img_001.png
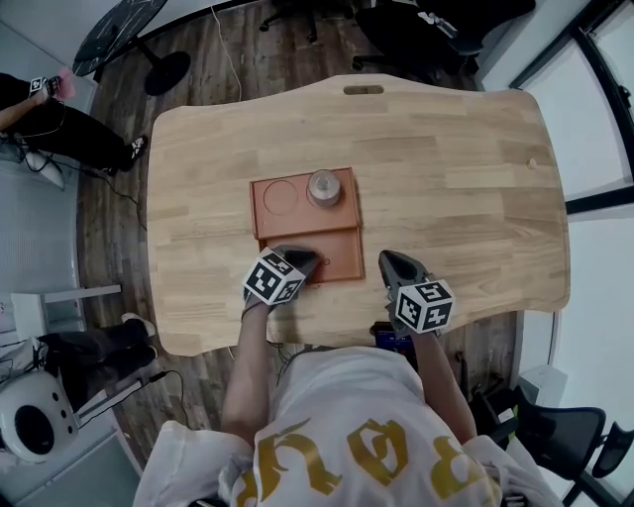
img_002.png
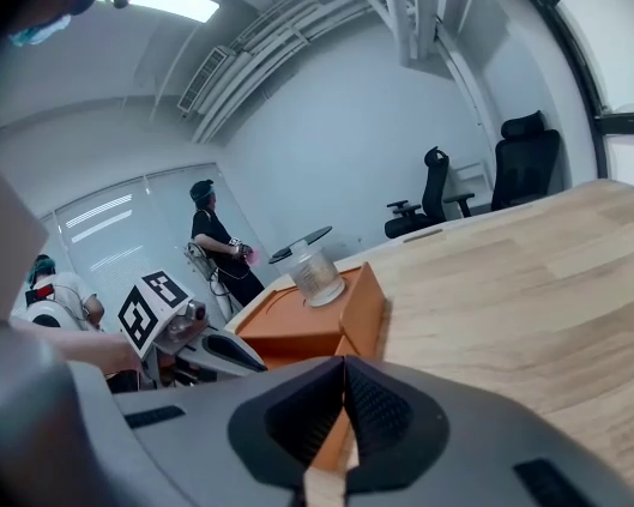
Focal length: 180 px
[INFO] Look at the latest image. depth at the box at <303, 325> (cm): 23
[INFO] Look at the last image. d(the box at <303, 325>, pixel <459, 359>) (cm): 19
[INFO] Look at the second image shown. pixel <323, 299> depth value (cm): 26
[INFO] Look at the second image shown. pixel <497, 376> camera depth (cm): 9
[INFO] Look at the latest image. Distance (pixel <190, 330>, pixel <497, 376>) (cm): 33
